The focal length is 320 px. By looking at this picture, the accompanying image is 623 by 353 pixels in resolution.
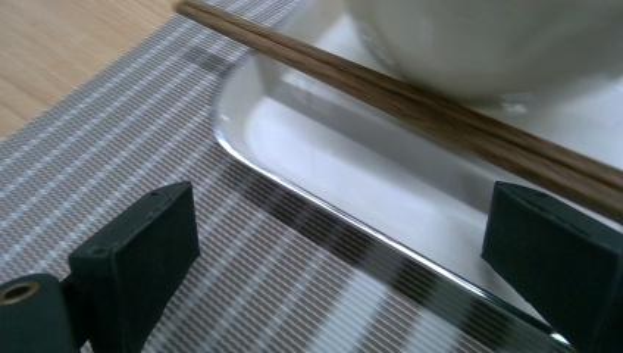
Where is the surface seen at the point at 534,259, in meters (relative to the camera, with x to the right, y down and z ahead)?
(0.051, 0.019, 0.072)

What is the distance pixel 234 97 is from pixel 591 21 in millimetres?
105

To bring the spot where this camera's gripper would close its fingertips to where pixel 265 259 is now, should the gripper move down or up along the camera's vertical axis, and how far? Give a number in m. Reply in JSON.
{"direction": "down", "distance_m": 0.021}

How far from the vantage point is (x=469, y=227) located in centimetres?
10.6

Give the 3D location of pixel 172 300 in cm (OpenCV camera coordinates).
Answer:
(-4.4, 3.9, 10.0)

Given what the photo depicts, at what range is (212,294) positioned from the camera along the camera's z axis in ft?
0.332

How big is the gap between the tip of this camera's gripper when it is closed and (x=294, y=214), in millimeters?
16

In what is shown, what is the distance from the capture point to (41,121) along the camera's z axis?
0.463ft

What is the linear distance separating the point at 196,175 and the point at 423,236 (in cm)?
8.6

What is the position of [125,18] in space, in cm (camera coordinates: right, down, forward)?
(-10.3, -8.8, 17.7)

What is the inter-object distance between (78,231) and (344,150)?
0.101 meters

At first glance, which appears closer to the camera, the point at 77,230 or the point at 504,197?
the point at 504,197

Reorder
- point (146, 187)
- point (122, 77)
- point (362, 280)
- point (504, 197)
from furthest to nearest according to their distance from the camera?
point (122, 77)
point (146, 187)
point (362, 280)
point (504, 197)

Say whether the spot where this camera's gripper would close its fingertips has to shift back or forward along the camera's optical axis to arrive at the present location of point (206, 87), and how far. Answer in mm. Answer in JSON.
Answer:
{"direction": "forward", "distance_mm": 34}

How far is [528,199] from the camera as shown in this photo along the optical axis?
0.245ft

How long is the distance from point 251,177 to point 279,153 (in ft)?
0.046

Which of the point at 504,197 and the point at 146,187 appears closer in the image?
the point at 504,197

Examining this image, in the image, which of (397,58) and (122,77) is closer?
(397,58)

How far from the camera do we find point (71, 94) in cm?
14.9

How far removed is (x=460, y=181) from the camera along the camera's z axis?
11.5 cm

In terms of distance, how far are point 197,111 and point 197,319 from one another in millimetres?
85

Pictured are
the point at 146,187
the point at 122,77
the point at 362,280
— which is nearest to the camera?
the point at 362,280

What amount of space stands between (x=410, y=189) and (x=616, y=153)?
78 millimetres

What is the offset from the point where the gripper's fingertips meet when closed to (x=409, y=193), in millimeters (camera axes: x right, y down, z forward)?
(26, 0, 1)

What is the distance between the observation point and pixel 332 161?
12.2 cm

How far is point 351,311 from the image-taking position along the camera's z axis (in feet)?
0.318

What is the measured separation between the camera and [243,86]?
12.7 centimetres
